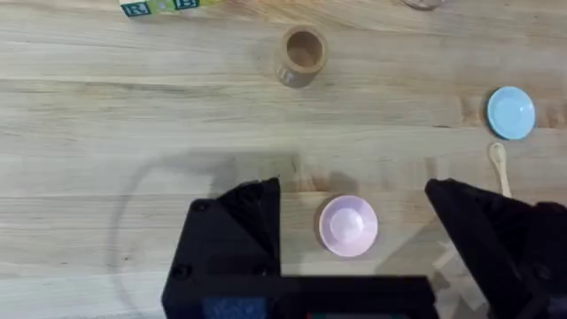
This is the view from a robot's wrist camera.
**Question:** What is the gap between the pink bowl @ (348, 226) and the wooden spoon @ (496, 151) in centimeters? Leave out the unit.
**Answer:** 20.0

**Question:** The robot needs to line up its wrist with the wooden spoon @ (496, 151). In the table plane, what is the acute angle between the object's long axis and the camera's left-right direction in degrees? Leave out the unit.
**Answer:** 77

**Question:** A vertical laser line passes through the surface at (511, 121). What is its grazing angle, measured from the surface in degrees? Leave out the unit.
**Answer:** 85

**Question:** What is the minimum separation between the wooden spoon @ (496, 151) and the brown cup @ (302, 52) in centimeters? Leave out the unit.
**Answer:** 28.1

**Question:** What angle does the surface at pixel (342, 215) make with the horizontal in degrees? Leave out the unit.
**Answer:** 3

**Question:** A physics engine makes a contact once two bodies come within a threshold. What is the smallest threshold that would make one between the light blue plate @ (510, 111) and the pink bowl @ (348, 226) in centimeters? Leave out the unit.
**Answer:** 22.1

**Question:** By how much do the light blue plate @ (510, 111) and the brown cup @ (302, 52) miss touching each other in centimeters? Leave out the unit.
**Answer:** 26.3

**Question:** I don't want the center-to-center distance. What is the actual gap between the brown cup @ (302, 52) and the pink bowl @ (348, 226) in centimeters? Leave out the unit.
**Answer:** 14.9

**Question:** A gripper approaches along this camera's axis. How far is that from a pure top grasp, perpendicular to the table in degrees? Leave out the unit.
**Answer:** 11

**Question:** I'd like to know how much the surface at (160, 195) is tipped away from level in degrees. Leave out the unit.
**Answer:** 0

